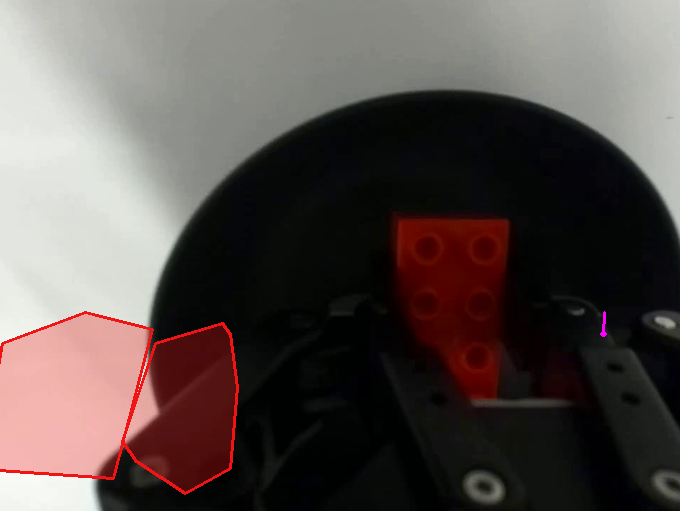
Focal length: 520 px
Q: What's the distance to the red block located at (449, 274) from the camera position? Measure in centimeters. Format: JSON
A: {"result_cm": 15.4}
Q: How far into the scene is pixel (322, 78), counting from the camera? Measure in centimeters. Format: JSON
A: {"result_cm": 18.6}
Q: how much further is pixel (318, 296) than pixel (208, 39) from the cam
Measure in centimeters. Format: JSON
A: {"result_cm": 3.2}
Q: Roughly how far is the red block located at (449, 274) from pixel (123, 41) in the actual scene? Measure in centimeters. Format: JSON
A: {"result_cm": 13.4}
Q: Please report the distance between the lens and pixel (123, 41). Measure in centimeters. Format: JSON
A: {"result_cm": 17.8}
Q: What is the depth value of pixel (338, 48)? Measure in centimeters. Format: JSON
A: {"result_cm": 18.2}
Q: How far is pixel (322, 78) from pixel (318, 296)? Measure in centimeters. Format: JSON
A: {"result_cm": 8.4}
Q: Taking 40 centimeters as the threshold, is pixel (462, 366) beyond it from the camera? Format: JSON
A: {"result": false}
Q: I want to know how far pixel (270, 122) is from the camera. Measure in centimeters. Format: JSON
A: {"result_cm": 19.0}
